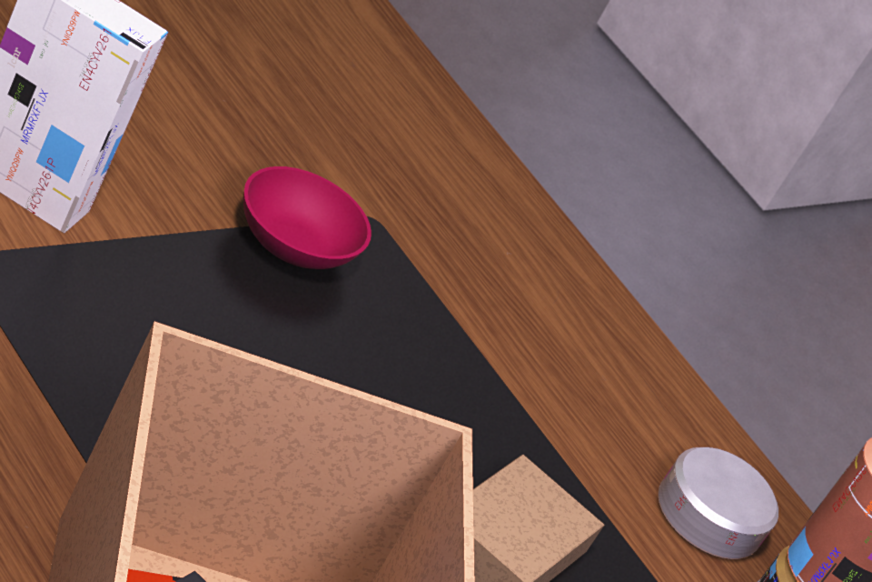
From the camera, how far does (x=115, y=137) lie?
5.270 feet

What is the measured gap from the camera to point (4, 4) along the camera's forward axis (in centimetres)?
181.2

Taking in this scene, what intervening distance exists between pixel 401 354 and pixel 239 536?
0.997 feet

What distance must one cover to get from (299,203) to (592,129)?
194.0 centimetres

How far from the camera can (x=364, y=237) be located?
68.07 inches

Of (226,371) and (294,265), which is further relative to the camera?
(294,265)

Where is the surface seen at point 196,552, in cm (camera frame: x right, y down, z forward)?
(-14.8, 16.1, 143.1)

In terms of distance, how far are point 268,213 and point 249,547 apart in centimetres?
38.1

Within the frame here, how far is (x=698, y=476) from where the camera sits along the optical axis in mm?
1675

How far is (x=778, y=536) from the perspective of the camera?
172.2 cm

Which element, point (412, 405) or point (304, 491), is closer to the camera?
point (304, 491)

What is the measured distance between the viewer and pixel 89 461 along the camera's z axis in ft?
4.541

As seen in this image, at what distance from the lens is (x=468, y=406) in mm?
1678

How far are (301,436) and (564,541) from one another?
10.48 inches

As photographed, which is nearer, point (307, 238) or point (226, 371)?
point (226, 371)

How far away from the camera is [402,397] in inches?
65.10

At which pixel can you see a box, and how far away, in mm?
(527,526), 1558 mm

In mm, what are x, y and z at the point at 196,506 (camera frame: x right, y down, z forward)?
(-145, 131, 1407)
